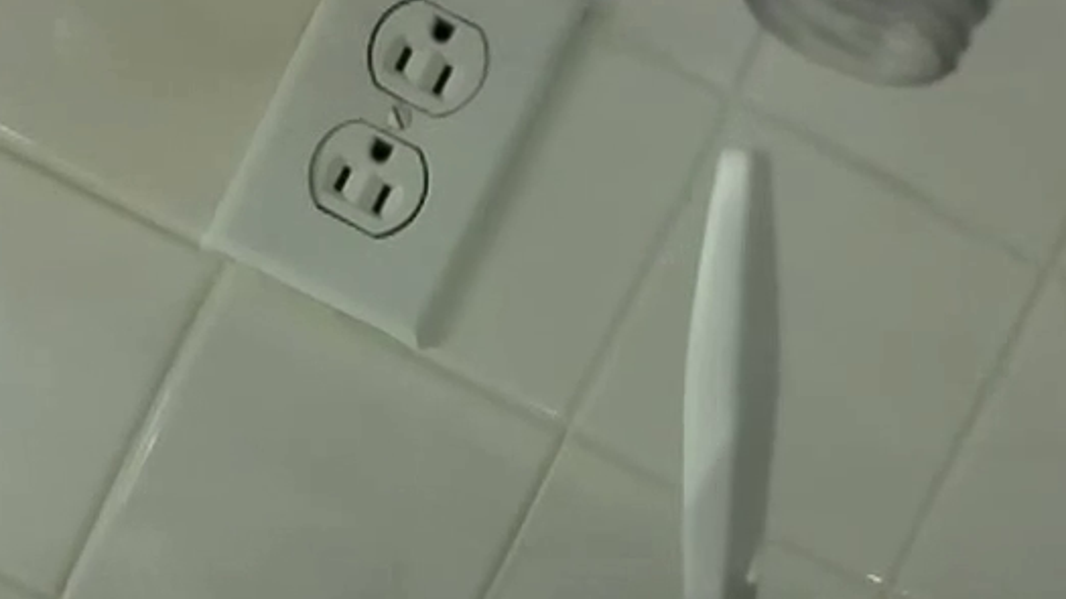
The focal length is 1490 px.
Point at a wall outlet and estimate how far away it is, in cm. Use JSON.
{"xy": [443, 25], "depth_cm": 42.6}
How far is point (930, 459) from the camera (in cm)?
45.3
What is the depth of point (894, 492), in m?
0.45
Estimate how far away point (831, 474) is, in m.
0.45
